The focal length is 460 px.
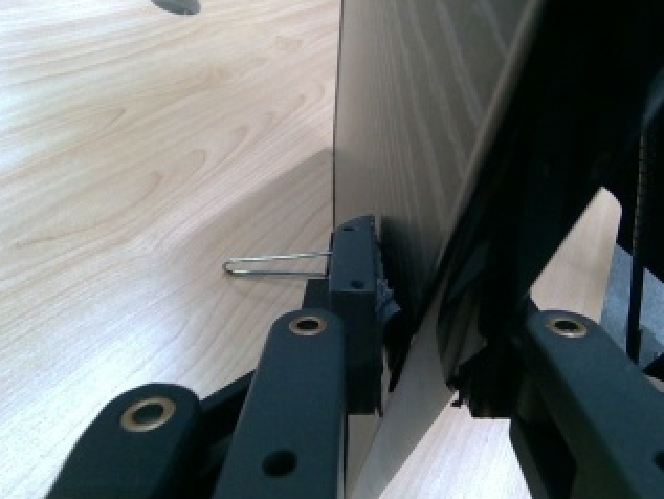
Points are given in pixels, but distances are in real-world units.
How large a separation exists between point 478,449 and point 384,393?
23.5 cm

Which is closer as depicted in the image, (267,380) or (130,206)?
(267,380)

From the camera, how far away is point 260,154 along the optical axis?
0.373 meters

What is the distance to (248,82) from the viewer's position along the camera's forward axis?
1.383 ft

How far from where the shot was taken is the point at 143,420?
0.205 ft

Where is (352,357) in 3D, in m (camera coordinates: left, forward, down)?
(-0.004, 0.084, 0.020)

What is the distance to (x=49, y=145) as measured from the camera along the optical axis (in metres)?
0.309

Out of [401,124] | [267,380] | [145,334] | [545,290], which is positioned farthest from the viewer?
[545,290]

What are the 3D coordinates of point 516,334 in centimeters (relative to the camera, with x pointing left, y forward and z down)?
(-3.2, 7.7, 1.5)

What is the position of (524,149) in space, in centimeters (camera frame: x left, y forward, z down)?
(-2.3, 5.3, -1.2)

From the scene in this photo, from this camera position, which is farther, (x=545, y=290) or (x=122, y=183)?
(x=545, y=290)

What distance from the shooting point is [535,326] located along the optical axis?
76 millimetres

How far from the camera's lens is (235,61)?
0.434 meters

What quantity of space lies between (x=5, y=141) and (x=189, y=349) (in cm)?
18.1

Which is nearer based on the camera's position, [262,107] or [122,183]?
[122,183]

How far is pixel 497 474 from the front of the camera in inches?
11.05

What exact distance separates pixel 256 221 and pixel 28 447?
0.182 meters

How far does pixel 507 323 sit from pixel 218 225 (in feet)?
0.874

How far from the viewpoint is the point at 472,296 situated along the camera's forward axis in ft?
0.232

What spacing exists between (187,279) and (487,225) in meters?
0.252

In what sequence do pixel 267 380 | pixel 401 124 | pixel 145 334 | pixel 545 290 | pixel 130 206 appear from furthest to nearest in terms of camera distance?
pixel 545 290, pixel 130 206, pixel 145 334, pixel 401 124, pixel 267 380

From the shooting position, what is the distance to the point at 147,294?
27.2cm

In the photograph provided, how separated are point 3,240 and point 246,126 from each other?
19.3 centimetres
